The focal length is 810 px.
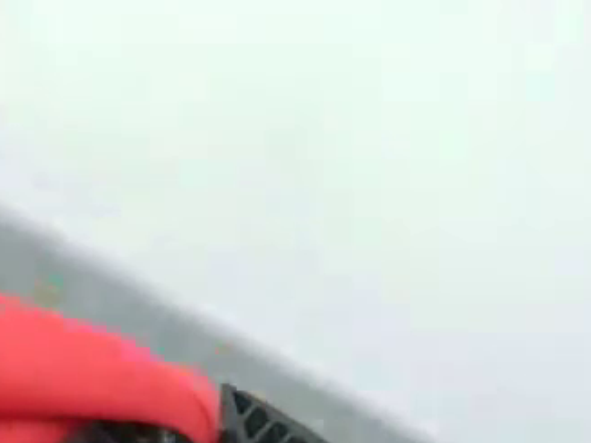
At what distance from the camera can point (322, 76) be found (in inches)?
17.38

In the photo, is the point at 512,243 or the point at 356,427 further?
the point at 356,427

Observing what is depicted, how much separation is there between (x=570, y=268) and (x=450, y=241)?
7.3 centimetres

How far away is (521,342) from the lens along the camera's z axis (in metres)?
0.55

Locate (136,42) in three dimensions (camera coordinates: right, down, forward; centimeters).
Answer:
(-8.6, -9.7, 44.1)

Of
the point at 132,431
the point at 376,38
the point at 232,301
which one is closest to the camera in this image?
the point at 132,431

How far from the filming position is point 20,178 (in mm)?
506

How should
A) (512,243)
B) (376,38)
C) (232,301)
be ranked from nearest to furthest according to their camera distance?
(376,38), (512,243), (232,301)

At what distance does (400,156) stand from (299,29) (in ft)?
0.31

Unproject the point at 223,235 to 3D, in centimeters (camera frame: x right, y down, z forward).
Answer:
(-4.7, 0.9, 52.2)

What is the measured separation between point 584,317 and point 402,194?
0.15 meters

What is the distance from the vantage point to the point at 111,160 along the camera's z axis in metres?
0.49

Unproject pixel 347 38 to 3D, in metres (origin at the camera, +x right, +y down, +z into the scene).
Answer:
(0.027, -0.094, 0.427)

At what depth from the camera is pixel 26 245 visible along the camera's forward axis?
0.51 meters

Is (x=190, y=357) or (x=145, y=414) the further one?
(x=190, y=357)

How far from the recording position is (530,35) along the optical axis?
41.7 cm

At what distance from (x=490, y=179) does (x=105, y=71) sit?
225 mm

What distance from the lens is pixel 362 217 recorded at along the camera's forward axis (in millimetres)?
497

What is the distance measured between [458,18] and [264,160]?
13.4 centimetres

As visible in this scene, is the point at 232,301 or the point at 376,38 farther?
the point at 232,301

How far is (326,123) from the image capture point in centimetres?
45.9

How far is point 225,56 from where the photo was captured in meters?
0.44

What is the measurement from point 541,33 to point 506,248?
0.14 metres
